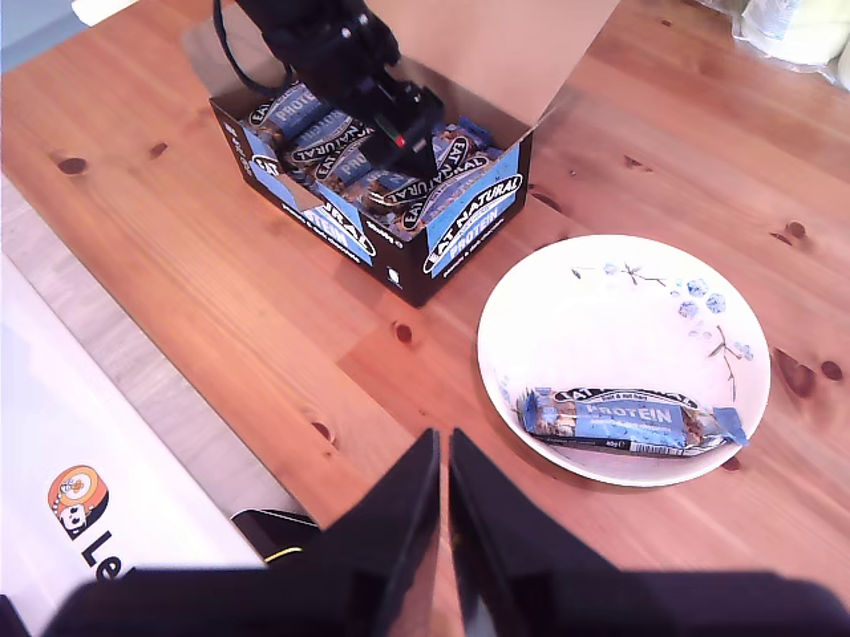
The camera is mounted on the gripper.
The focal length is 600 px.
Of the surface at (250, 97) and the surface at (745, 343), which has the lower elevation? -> surface at (745, 343)
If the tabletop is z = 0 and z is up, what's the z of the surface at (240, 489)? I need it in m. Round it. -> 0.00
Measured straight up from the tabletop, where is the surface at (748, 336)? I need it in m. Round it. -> 0.03
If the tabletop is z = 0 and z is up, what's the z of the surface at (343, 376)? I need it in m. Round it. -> 0.00
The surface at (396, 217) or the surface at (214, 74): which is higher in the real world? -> surface at (214, 74)
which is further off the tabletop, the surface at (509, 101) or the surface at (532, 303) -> surface at (509, 101)
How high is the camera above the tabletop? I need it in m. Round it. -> 0.41
